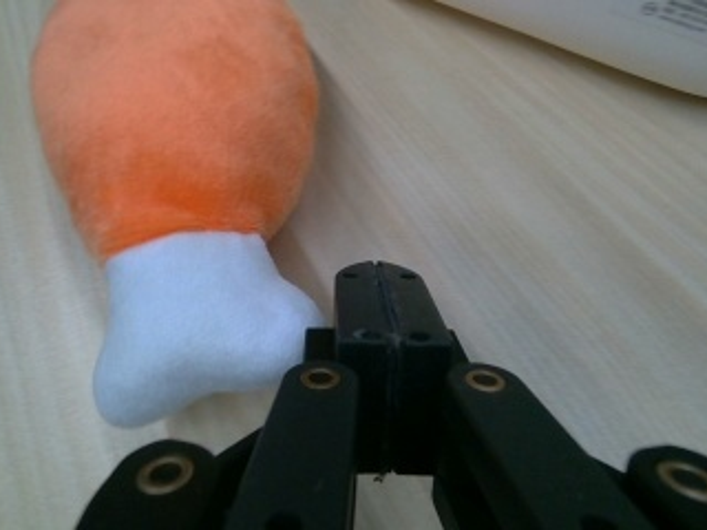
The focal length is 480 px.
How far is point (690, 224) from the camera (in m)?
0.136
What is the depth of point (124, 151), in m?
0.109
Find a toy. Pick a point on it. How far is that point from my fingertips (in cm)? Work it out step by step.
Where the fingertips would meet: at (364, 292), depth ≈ 11.2 cm
Toy: at (175, 82), depth ≈ 11.3 cm
Forward = object depth − fingertip depth = 11.3 − 11.2 = 0.1 cm
Right of the fingertips ≈ -4.4 cm
Down from the fingertips ≈ -4.9 cm
Straight-line distance = √(forward² + right² + down²) = √(0.1² + (-4.4)² + (-4.9)²) = 6.6 cm
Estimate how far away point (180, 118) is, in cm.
11.1
